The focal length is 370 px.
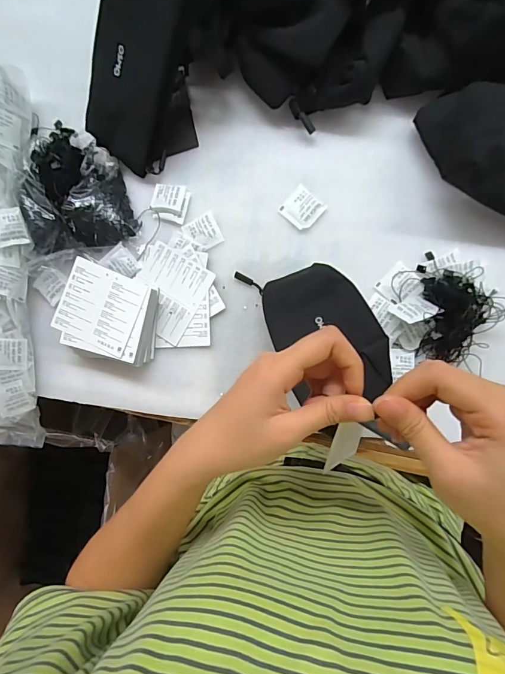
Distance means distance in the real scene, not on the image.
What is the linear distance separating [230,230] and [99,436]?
1.394 feet

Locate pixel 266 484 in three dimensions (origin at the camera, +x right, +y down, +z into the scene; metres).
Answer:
(0.013, 0.137, 0.327)

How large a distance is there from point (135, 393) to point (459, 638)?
1.285 feet

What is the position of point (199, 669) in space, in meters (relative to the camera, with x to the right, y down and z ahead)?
(-0.026, 0.164, 0.165)

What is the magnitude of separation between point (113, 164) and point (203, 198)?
126mm

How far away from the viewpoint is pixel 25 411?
47.2 cm

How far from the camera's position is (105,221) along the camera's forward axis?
0.466 metres

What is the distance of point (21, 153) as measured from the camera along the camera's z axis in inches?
19.07

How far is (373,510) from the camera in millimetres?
302

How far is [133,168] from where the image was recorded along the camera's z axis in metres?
0.484

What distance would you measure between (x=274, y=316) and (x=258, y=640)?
0.946ft

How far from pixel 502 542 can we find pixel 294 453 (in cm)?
20.4

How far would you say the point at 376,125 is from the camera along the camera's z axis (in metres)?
0.460

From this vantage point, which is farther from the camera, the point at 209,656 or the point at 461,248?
the point at 461,248

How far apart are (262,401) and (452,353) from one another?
284 mm

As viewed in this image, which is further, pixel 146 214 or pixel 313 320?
pixel 146 214

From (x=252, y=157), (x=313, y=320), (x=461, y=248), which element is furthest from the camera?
(x=252, y=157)

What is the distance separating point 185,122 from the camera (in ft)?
1.600

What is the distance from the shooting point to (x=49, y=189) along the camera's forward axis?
1.455 feet

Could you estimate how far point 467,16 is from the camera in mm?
390

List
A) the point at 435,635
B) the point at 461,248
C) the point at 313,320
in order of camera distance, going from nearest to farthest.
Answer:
1. the point at 435,635
2. the point at 313,320
3. the point at 461,248

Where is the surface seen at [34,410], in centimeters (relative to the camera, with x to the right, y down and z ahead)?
(-29.4, 10.2, 48.5)

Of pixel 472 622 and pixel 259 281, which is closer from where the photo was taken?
pixel 472 622
